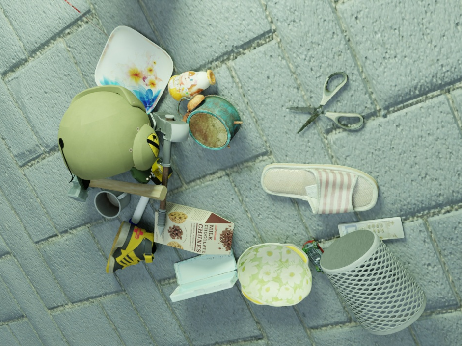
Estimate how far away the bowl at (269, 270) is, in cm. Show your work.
Opposite edges: (237, 274), (311, 274)
Physical span parallel to the image plane ≈ 19.2 cm
Span in pixels = 311 - 237 = 74 px
Focal length ≈ 450 px
Distance from the camera = focal length * physical span / span in pixels = 450 * 19.2 / 74 = 116.8 cm
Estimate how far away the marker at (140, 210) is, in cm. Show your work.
Opposite edges: (146, 196), (133, 223)
Physical span parallel to the image plane ≈ 8.6 cm
Span in pixels = sqrt((146 - 133)^2 + (223 - 196)^2) = 30 px
Distance from the camera = focal length * physical span / span in pixels = 450 * 8.6 / 30 = 129.0 cm
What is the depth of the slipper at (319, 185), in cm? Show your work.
Opposite edges: (262, 187), (378, 190)
Physical span parallel to the image plane ≈ 27.0 cm
Span in pixels = sqrt((378 - 262)^2 + (190 - 187)^2) = 116 px
Distance from the camera = focal length * physical span / span in pixels = 450 * 27.0 / 116 = 104.7 cm
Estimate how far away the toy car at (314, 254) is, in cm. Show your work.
Opposite edges: (303, 244), (322, 272)
Physical span parallel to the image plane ≈ 8.4 cm
Span in pixels = sqrt((322 - 303)^2 + (272 - 244)^2) = 34 px
Distance from the camera = focal length * physical span / span in pixels = 450 * 8.4 / 34 = 111.2 cm
